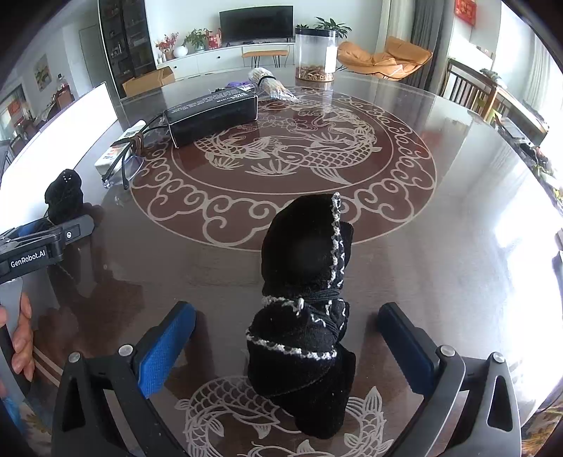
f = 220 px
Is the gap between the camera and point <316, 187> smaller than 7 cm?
No
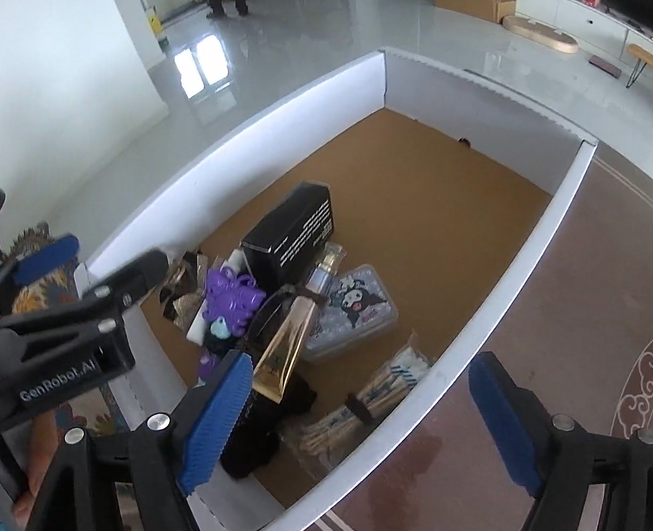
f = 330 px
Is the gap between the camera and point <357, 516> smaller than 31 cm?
Yes
